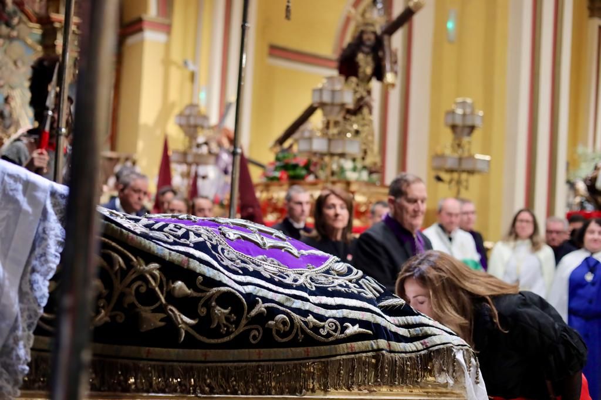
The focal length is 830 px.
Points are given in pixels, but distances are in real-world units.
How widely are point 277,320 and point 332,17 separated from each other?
16105 millimetres

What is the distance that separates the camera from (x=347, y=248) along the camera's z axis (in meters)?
4.74

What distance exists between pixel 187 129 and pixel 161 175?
275 centimetres

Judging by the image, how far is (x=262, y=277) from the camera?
6.51 ft

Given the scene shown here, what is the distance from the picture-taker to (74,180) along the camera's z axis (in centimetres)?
98

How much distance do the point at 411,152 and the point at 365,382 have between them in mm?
8500

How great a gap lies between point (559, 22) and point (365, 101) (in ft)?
9.26

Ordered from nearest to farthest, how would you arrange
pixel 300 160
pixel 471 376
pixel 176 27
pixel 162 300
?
1. pixel 162 300
2. pixel 471 376
3. pixel 300 160
4. pixel 176 27

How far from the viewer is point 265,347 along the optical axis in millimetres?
1912

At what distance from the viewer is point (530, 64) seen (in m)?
9.76

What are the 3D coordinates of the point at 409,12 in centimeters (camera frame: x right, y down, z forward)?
(110, -190, 840)

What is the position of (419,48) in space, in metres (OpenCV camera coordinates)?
(1.50, -1.91, 10.47)

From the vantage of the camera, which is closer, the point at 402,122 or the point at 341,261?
the point at 341,261

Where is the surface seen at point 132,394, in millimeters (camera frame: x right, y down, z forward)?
(-361, 417, 1780)

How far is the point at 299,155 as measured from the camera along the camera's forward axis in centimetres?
784

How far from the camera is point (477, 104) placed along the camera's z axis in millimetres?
10070

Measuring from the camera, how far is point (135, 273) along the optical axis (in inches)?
69.9

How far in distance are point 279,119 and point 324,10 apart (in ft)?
8.44

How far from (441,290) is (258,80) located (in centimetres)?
1332

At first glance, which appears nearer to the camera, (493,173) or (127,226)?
(127,226)

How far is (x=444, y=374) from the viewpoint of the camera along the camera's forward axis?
2111mm

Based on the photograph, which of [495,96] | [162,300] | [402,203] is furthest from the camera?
[495,96]

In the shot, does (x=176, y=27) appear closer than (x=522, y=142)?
No
